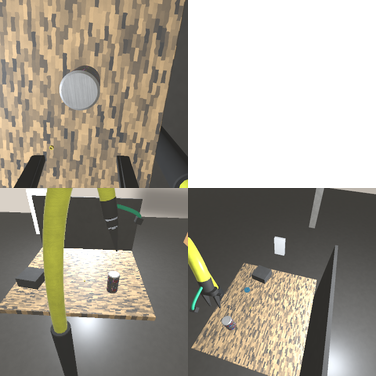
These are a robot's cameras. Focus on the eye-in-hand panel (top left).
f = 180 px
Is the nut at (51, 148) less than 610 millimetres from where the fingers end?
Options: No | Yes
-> Yes
